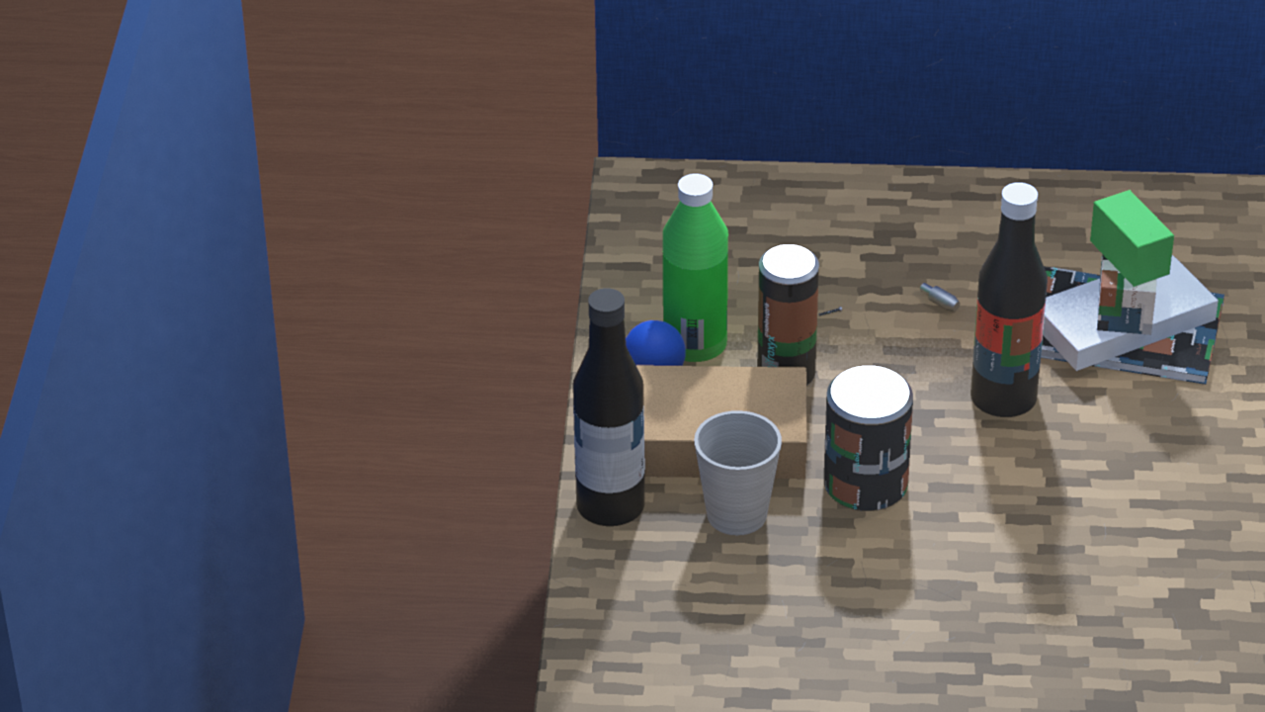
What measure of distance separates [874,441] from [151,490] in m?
0.614

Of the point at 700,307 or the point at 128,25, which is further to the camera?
the point at 700,307

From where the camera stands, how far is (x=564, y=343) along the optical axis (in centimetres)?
421.2

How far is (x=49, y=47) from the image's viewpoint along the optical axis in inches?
184.45

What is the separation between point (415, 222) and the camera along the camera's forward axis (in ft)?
14.413

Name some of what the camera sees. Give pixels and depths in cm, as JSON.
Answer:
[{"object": "cup", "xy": [737, 469], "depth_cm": 292.6}, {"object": "box", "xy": [1132, 238], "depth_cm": 308.0}]

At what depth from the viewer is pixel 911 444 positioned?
10.095ft

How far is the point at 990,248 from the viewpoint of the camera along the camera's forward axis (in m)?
3.283

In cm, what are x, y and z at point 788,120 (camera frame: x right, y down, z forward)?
(16.0, -24.3, 357.0)

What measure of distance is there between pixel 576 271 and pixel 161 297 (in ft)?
4.605

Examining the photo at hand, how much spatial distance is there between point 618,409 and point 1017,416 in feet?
1.323

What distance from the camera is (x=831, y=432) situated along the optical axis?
297.3 cm

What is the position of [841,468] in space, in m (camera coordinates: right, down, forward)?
(0.180, 0.097, 2.986)

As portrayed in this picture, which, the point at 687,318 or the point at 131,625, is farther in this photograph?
the point at 687,318

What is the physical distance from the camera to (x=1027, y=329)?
3.038 meters

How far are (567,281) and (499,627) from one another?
0.603 m

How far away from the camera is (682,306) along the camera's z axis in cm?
312.3

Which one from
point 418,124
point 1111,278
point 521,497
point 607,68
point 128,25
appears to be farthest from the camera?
point 418,124
